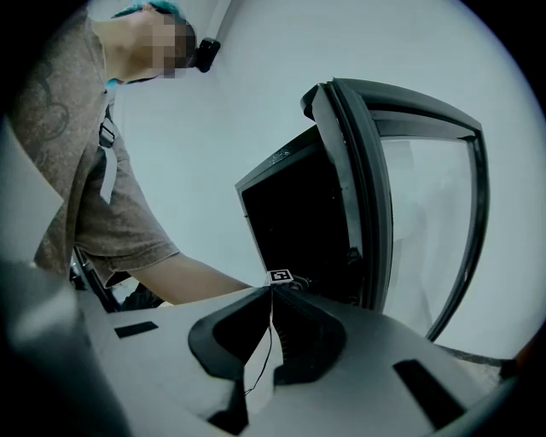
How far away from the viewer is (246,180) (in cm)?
32.1

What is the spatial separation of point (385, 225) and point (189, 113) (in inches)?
53.86

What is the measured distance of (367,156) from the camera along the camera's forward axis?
0.066m

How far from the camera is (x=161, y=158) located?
0.710 metres

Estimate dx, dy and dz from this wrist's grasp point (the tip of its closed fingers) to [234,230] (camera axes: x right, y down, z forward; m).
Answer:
(-0.316, 0.038, 0.925)

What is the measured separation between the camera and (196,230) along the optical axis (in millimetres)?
876

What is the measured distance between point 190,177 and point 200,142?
0.307m

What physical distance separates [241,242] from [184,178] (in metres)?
0.677

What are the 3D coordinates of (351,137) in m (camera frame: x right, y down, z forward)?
(0.050, -0.053, 0.067)

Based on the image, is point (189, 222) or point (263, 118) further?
point (189, 222)

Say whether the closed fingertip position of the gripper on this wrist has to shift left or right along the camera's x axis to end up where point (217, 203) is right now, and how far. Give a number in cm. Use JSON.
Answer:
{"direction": "left", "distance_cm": 42.6}

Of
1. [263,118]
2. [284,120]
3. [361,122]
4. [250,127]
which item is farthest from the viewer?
[250,127]

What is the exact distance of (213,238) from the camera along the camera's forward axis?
0.946 m

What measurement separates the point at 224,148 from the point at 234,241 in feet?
2.536

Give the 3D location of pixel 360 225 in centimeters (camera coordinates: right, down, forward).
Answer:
(7.7, 0.5, 10.1)

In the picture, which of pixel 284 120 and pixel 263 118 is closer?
pixel 284 120

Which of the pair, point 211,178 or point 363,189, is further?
point 211,178

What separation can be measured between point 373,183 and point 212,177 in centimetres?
105.2

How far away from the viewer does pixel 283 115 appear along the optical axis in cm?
59.4

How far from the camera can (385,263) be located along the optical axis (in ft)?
0.263

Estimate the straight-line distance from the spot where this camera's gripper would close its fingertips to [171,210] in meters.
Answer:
0.990

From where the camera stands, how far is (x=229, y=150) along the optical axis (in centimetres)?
97.2

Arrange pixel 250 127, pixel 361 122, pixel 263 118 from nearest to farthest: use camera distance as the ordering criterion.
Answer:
pixel 361 122
pixel 263 118
pixel 250 127

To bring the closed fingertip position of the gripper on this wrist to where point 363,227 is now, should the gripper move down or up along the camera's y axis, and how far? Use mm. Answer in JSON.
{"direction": "up", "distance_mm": 46}

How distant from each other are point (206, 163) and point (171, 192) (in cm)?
34.5

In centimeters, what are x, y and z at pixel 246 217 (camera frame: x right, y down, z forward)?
(-8.7, -0.9, 41.7)

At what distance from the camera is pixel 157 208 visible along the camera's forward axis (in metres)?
0.721
